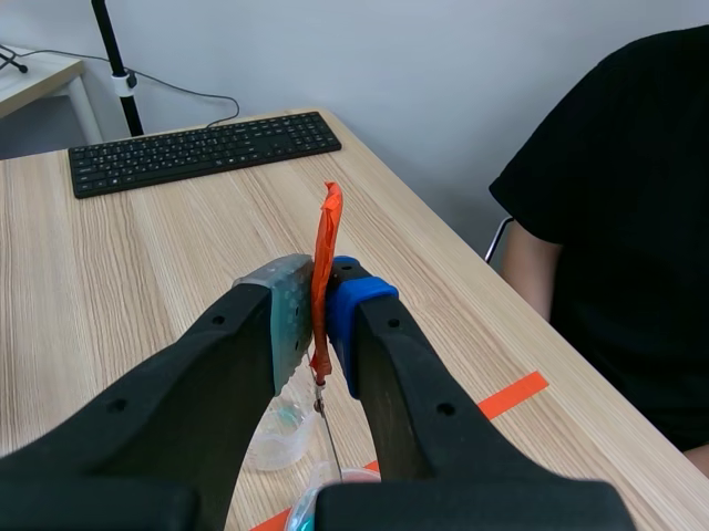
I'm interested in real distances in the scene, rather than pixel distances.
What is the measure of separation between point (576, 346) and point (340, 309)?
0.649 metres

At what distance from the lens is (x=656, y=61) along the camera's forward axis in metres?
0.505

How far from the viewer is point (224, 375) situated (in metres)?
0.081

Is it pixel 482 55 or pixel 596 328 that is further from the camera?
pixel 482 55

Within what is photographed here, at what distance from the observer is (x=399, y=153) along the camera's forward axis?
90.7 cm

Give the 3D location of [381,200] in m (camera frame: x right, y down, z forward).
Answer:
(0.031, -0.097, 0.673)

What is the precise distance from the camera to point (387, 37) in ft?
2.471

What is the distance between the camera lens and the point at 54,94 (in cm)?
90.9

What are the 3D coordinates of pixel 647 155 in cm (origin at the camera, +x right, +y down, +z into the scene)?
(35.3, -13.3, 52.8)

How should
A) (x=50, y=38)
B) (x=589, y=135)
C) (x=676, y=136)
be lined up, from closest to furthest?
1. (x=676, y=136)
2. (x=589, y=135)
3. (x=50, y=38)

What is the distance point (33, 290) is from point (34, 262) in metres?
0.048

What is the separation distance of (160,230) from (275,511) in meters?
0.391

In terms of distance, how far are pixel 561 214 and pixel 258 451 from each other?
0.513 m

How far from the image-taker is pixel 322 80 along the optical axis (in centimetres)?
82.7

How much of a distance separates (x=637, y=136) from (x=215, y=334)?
60.1 centimetres

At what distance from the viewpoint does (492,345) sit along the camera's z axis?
19.70 inches

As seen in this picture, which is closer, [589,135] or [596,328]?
[589,135]

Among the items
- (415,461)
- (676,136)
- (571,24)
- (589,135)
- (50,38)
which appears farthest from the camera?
(50,38)

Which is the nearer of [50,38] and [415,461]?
[415,461]

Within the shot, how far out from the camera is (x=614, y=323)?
60.3 centimetres

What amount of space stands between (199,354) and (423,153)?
2.863ft

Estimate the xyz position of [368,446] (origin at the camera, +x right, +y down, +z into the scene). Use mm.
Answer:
(7, 173, 408)

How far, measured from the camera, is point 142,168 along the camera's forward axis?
650mm
